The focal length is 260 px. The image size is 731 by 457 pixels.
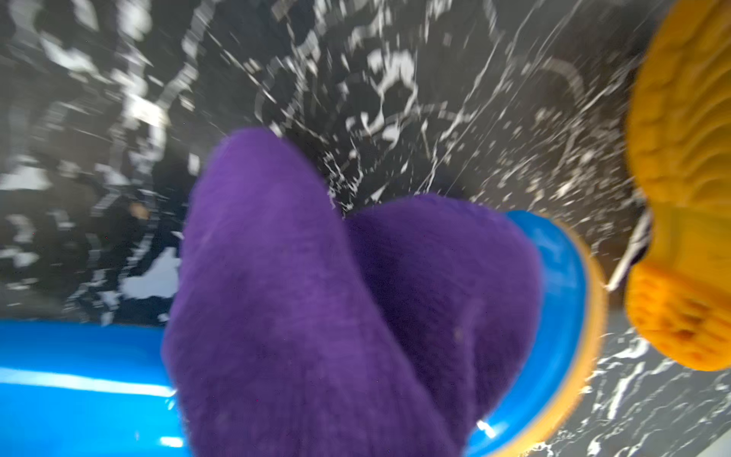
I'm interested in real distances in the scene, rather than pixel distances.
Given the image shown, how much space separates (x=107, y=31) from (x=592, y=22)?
25.4 centimetres

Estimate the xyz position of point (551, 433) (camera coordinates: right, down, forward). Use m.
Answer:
(0.213, 0.205, 0.276)

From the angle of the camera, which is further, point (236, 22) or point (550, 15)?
point (550, 15)

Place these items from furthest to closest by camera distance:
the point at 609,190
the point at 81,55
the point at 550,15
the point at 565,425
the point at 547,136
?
the point at 565,425 → the point at 609,190 → the point at 547,136 → the point at 550,15 → the point at 81,55

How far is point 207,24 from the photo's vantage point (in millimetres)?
121

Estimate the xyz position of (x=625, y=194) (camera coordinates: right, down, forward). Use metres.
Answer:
(0.202, -0.025, 0.191)

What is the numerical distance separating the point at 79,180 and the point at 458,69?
213mm

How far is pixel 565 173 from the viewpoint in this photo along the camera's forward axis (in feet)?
0.58

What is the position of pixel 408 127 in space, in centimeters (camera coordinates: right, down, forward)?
(3.1, -5.7, 15.1)

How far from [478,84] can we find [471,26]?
0.03 metres

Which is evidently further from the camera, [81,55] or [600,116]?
[600,116]

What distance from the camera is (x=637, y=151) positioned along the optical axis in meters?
0.17

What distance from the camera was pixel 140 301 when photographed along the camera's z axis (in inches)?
6.27

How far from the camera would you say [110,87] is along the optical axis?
0.12 m

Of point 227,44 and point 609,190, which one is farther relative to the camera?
point 609,190

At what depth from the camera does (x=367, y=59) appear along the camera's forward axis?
0.448 feet

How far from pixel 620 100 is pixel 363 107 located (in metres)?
0.17

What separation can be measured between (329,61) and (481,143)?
4.01 inches

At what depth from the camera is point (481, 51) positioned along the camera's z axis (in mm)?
144

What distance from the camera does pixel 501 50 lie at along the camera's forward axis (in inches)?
5.73

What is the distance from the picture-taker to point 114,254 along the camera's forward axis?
0.486 ft

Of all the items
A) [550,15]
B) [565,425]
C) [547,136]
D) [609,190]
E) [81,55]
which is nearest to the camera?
[81,55]

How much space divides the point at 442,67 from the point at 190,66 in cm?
13.2
